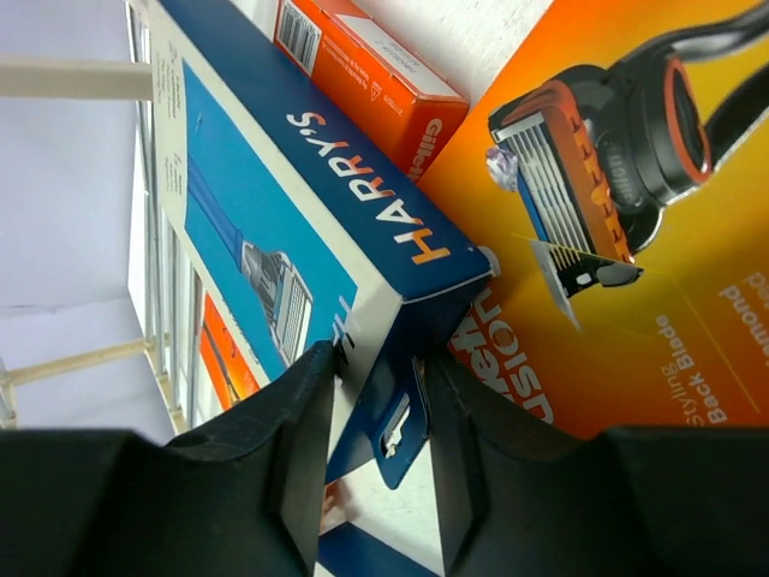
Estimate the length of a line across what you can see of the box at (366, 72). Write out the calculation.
Real span ~ 3.1 cm
Edge pixels: (336, 103), (397, 42)
Span in pixels = sqrt((397 - 336)**2 + (103 - 42)**2) = 86 px
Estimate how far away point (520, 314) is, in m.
0.128
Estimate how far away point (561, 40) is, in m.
0.104
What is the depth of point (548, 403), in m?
0.125
